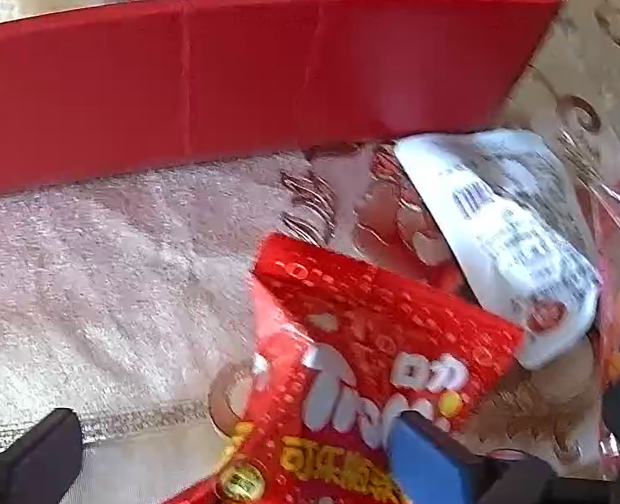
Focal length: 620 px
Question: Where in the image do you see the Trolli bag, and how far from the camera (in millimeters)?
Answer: [341, 428], 143mm

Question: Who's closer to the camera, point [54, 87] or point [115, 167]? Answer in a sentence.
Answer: When point [54, 87] and point [115, 167] are compared by distance to the camera, the closer is point [54, 87].

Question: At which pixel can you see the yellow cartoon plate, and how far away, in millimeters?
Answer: I can't see the yellow cartoon plate here.

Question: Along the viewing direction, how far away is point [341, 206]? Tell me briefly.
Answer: Point [341, 206] has a depth from the camera of 201mm.

